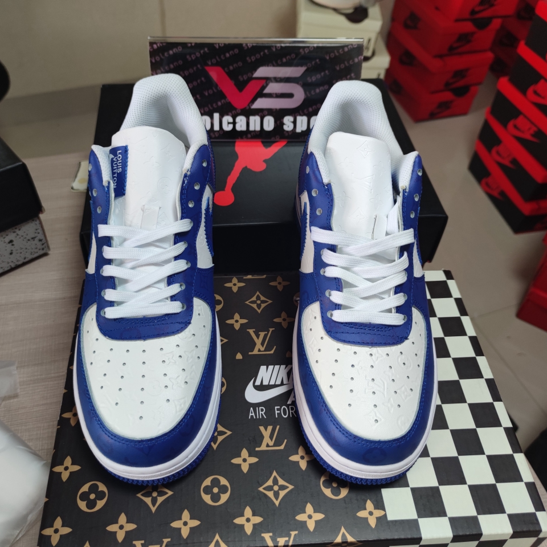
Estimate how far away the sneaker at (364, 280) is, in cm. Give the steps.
Edge pixels: (362, 80), (362, 483)
True size parallel to the image plane ≈ 30.2 cm
Size in the image = 483 - 80 = 403 px
Focal length ≈ 510 px
Depth = focal length × true size / size in the image = 510 × 30.2 / 403 = 38.2 cm
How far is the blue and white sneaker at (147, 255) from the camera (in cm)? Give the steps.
Edge pixels: (147, 77), (147, 483)
True size parallel to the image plane ≈ 29.7 cm
Size in the image = 483 - 77 = 406 px
Depth = focal length × true size / size in the image = 510 × 29.7 / 406 = 37.3 cm
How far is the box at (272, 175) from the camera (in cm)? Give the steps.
Edge pixels: (81, 223), (446, 213)
True size parallel to the image plane ≈ 43.3 cm
Size in the image = √((446 - 81)² + (223 - 213)²) = 365 px
Depth = focal length × true size / size in the image = 510 × 43.3 / 365 = 60.5 cm
